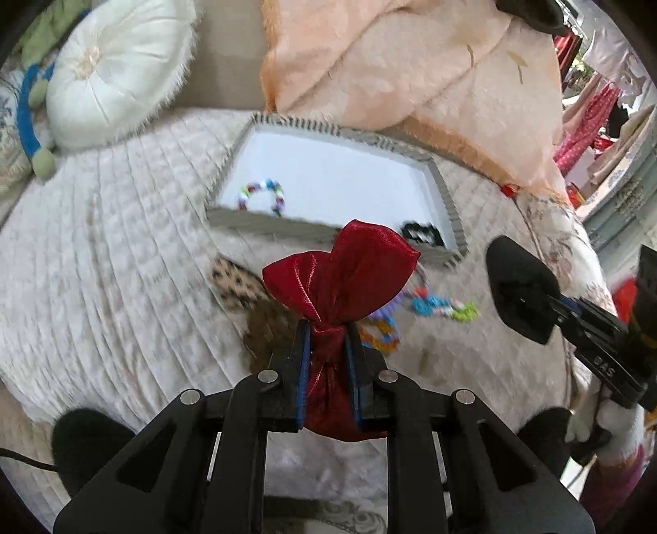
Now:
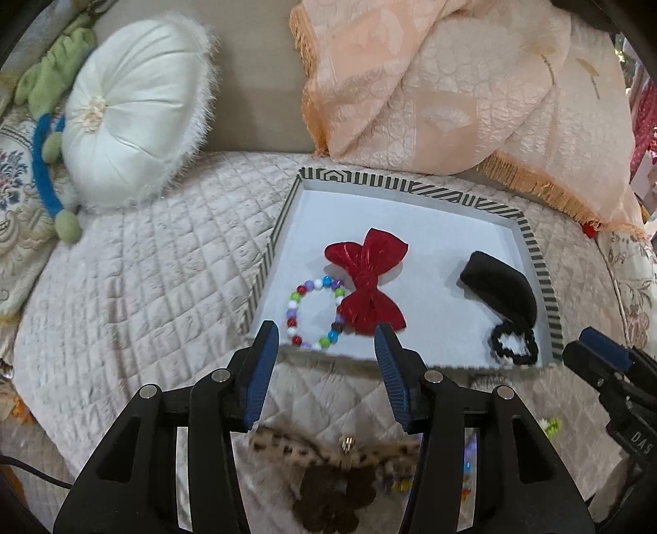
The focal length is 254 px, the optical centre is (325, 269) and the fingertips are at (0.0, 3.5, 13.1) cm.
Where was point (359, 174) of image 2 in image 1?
[298, 120]
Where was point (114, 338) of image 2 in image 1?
[90, 235]
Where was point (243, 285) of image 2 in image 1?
[204, 188]
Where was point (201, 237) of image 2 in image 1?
[170, 160]
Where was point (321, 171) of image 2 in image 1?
[270, 117]
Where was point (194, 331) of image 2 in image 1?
[163, 221]
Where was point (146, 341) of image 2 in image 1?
[120, 234]
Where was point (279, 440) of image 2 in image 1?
[231, 269]
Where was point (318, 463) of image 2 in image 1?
[262, 298]
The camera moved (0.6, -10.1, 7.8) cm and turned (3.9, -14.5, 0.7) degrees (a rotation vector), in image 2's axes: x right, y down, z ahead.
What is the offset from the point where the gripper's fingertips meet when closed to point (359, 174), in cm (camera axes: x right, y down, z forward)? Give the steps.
Match in image 1: (298, 120)
Lens distortion: too large to triangulate
Depth by eye ≈ 30.8 cm
Right of the camera ≈ 4.4 cm
Down from the camera ≈ -12.1 cm
Offset = (right, down, depth) − fingertips = (4.4, -12.1, 30.8) − (0.0, 3.5, 13.1) = (4.4, -15.6, 17.7) cm
If I closed now, would that point be between the fingertips? no
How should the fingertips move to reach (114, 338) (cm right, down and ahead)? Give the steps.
Match in image 1: (90, 235)
Lens distortion: too large to triangulate
Depth by eye ≈ 20.8 cm
Right of the camera ≈ -24.1 cm
Down from the camera ≈ 7.9 cm
Offset = (right, down, depth) − fingertips = (-24.1, 7.9, 20.8) − (0.0, 3.5, 13.1) = (-24.1, 4.4, 7.7) cm
If I closed now, would that point be between the fingertips? no
